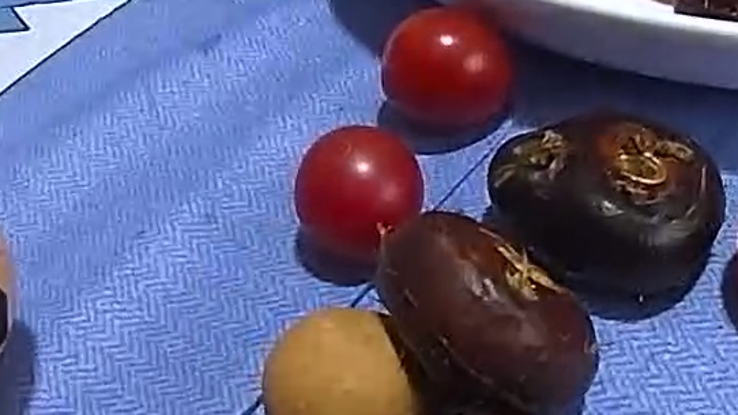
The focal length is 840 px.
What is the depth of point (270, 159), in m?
0.201
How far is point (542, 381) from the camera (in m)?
0.128
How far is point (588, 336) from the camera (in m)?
0.134
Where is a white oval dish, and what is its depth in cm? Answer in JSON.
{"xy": [603, 21], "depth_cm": 17.5}
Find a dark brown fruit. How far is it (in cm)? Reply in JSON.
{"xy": [612, 199], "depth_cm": 15.6}
